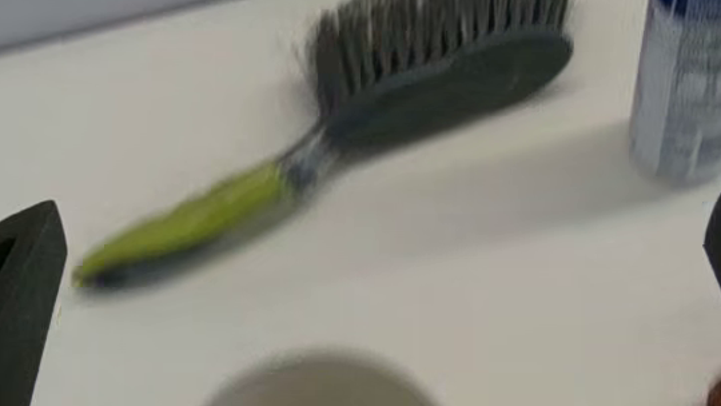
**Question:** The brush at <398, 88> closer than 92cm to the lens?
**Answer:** yep

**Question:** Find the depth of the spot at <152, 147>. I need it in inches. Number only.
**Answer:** 19.5

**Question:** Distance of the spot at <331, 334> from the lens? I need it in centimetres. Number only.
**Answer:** 40.2

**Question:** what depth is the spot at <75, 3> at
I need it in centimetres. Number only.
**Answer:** 54.9

